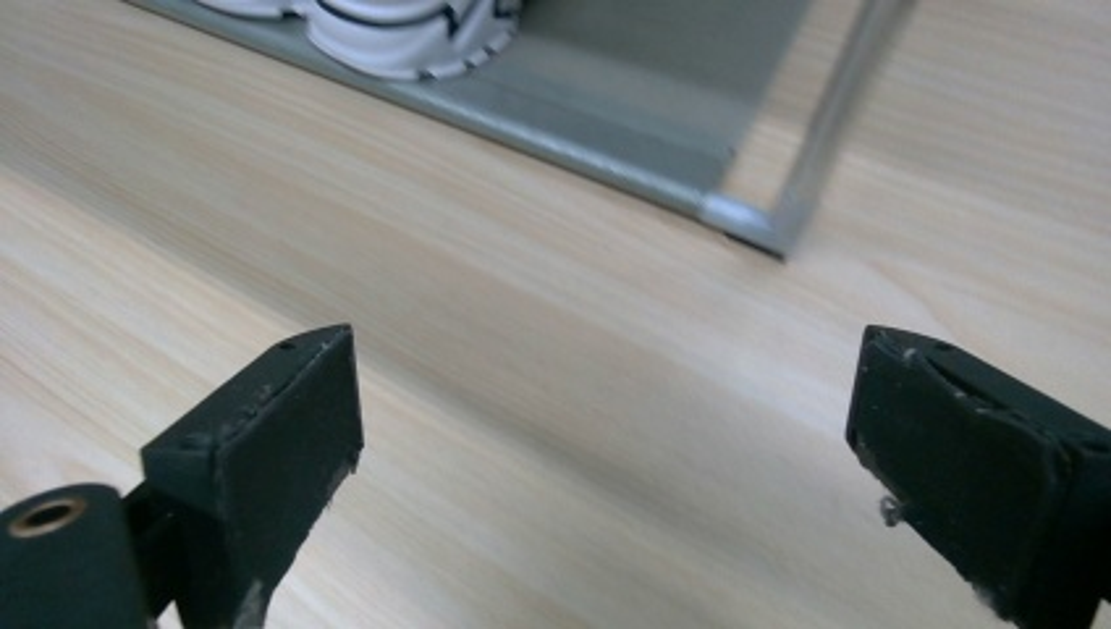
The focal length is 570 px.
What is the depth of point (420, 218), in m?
0.22
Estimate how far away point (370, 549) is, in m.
0.16
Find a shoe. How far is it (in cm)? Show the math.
Position in the image: (410, 40)
Opposite edges: (313, 40), (509, 40)
Size in pixels = 509 - 313 = 196 px
Actual size ≈ 8.6 cm
Distance = focal length * actual size / size in pixels = 570 * 8.6 / 196 = 25.0 cm
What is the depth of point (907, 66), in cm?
25.1
